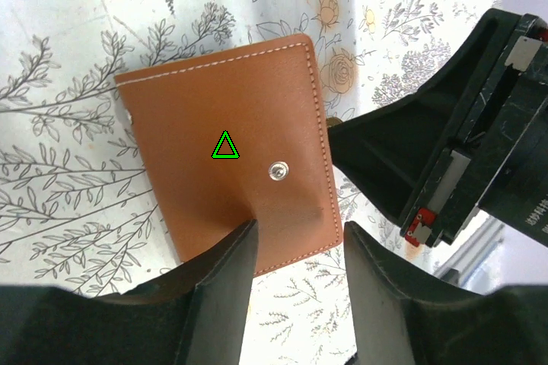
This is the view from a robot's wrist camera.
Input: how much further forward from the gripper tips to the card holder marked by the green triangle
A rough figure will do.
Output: 0.02 m.
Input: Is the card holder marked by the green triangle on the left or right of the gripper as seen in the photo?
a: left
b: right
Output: a
